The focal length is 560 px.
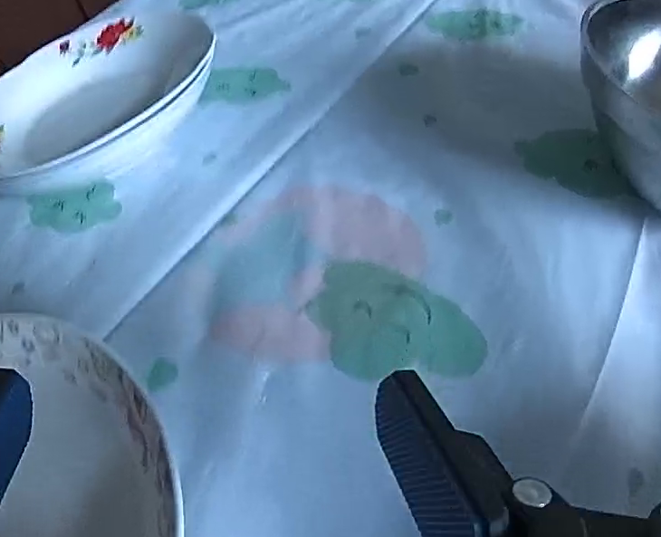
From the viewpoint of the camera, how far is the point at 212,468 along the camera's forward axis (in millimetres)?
166

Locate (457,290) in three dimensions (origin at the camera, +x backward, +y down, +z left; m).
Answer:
(-0.198, 0.008, -0.046)

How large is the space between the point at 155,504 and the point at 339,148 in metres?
0.180

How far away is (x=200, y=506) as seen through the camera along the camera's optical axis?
0.518 ft

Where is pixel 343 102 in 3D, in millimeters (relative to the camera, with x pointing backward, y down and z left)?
(-288, -87, -9)

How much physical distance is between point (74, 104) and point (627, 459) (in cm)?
36.1

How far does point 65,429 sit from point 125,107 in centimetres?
21.5

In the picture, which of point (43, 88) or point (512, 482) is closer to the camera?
point (512, 482)

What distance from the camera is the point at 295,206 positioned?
9.48 inches

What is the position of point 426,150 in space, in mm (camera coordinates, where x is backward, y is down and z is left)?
(-251, -53, -46)

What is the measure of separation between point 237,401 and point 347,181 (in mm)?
111

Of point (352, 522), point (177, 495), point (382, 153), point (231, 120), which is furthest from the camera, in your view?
point (231, 120)

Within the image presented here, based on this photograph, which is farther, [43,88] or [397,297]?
[43,88]

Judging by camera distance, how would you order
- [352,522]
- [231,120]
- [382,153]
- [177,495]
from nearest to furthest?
1. [177,495]
2. [352,522]
3. [382,153]
4. [231,120]

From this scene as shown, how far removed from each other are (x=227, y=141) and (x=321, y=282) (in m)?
0.112

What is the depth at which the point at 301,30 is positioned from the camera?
0.355m

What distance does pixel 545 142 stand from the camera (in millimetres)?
242

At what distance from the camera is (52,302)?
22.4 centimetres

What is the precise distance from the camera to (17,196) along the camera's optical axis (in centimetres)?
28.5

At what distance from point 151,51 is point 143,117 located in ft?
0.403

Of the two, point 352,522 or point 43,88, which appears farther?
point 43,88

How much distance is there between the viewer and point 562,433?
157mm

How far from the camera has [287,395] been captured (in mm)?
181
